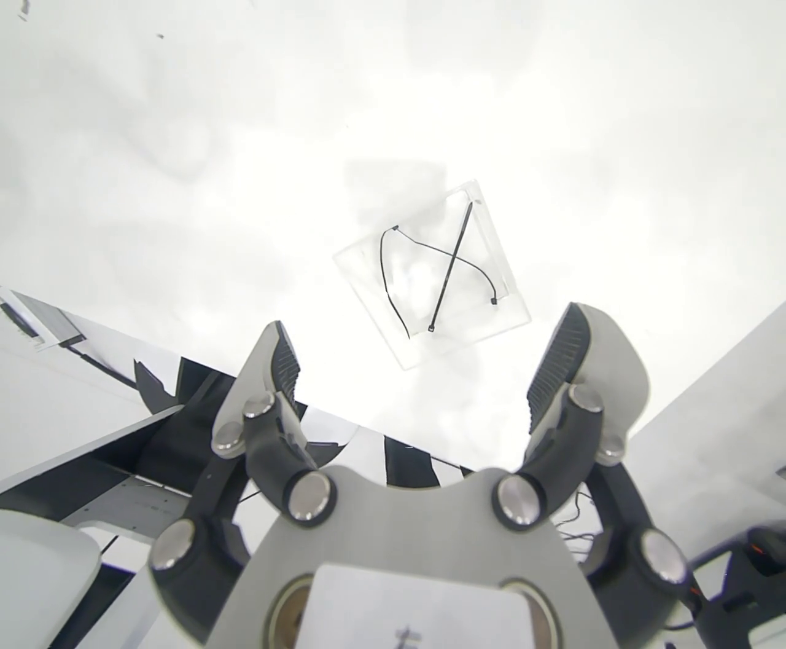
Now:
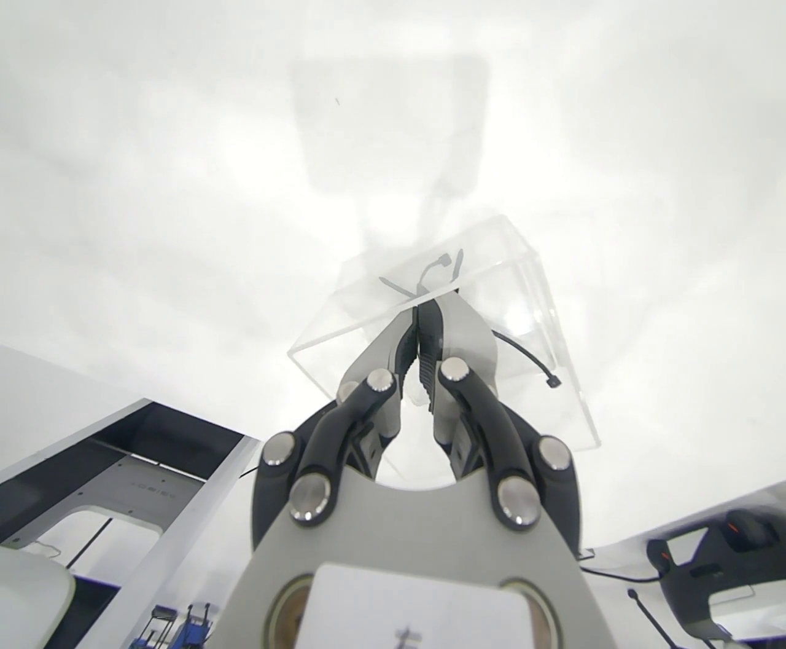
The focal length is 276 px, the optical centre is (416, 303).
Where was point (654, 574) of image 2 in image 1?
[688, 616]
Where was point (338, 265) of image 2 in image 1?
[351, 226]
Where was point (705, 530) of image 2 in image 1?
[729, 554]
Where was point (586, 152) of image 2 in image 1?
[497, 141]
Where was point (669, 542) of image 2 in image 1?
[696, 573]
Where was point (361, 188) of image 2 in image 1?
[366, 171]
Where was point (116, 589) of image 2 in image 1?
[132, 574]
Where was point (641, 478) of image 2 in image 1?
hidden
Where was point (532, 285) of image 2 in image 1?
[481, 230]
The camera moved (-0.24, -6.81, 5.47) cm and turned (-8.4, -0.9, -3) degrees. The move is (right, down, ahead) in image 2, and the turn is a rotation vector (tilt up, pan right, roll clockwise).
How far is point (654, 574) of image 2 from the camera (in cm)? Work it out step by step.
Same point in image 1: (688, 616)
Lens distortion: too large to triangulate
Depth by eye ≈ 178.6 cm
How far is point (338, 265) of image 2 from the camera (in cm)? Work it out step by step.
Same point in image 1: (351, 226)
Lens distortion: small
With the camera's turn undone = (351, 226) rotated by (8.4, 0.9, 3) degrees = (358, 177)
Parallax in y = 177 − 265 = -88 px
Pixels from centre = 177 − 303 = -126 px
Depth = (focal length × move down − pixels from centre × move ahead) / parallax = (276 × (-6.81) − (-126) × 5.47) / (-88) = (-1879.56 − (-689.22)) / (-88) = -1190.34 / (-88) = 13.5 cm
